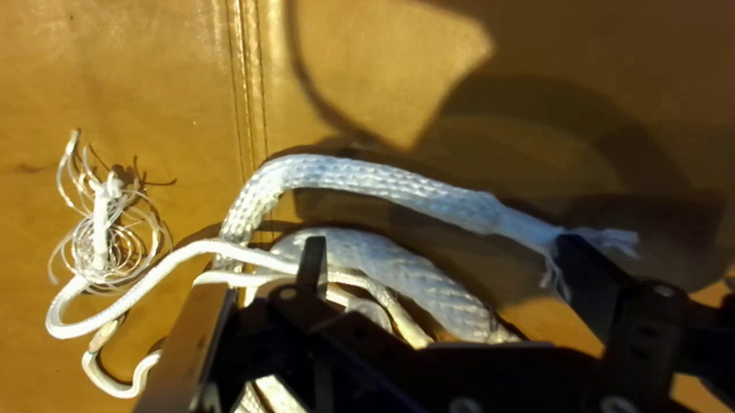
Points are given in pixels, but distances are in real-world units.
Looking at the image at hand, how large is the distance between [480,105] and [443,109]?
0.01m

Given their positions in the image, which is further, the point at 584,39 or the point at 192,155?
the point at 192,155

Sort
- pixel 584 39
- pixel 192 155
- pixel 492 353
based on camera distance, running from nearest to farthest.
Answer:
pixel 492 353 < pixel 584 39 < pixel 192 155

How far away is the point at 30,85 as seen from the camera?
7.19 inches

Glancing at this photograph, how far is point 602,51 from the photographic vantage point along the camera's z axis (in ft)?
0.50

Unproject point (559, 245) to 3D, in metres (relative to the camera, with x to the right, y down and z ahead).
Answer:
(0.072, 0.014, 0.157)

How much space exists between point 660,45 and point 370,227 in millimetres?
129

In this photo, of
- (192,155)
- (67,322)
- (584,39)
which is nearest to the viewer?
(584,39)

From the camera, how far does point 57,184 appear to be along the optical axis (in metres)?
0.20

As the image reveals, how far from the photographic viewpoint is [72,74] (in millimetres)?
179

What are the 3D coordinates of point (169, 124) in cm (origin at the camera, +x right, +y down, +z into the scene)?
(-8.7, -3.6, 18.5)

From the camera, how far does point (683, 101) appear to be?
0.508ft

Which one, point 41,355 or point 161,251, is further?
point 41,355

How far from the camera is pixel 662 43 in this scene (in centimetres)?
14.9

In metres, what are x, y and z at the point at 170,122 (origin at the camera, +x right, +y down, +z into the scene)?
(-0.086, -0.037, 0.185)

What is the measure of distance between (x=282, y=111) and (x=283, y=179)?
2.9cm

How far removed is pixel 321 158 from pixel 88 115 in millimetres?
106

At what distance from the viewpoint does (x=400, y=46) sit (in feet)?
0.53

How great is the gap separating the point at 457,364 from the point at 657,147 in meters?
0.13

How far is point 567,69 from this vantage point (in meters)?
0.16

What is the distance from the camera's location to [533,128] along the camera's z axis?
0.545 feet

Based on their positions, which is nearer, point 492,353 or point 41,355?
point 492,353

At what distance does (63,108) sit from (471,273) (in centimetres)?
19.7
